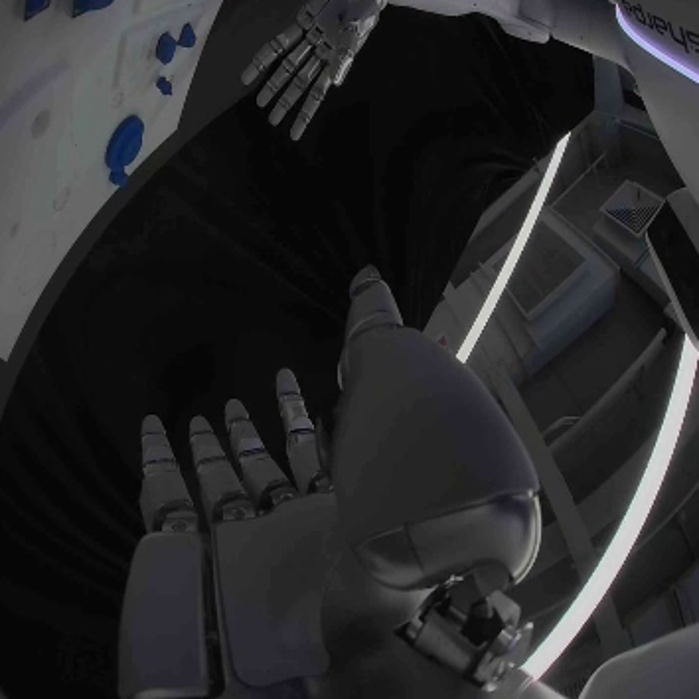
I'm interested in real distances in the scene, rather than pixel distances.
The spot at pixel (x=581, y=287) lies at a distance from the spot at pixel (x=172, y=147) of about 2.83 m.
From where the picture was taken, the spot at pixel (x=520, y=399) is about 1.86 m away.
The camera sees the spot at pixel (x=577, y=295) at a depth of 1.83 m.
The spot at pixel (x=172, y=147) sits 0.39 m from the camera.
